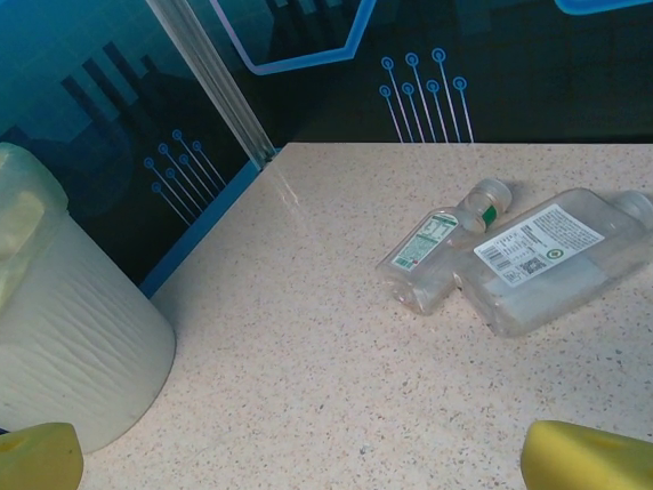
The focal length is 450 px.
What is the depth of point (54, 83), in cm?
63.7
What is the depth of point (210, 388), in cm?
52.7
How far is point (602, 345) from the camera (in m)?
0.356
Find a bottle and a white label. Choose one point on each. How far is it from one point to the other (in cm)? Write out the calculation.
Bottle: at (417, 271), depth ≈ 42.2 cm
White label: at (550, 237), depth ≈ 38.5 cm
Offset across the image ≈ 11.0 cm
Depth offset = 42.2 − 38.5 = 3.7 cm
Total distance = √(offset across the image² + depth offset²) = √(11.0² + 3.7²) = 11.6 cm
